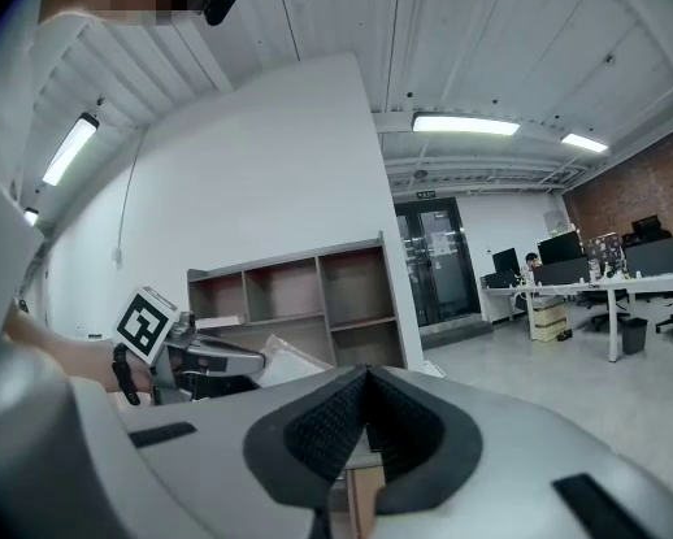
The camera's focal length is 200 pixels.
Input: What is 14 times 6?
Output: 84
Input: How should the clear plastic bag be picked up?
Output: Pinch it gently by an edge
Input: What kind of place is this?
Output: An open-plan office
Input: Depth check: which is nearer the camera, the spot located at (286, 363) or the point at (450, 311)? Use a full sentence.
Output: Between the point at (450, 311) and the spot located at (286, 363), the nearer to the camera turns out to be the spot located at (286, 363).
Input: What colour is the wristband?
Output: The wristband is black.
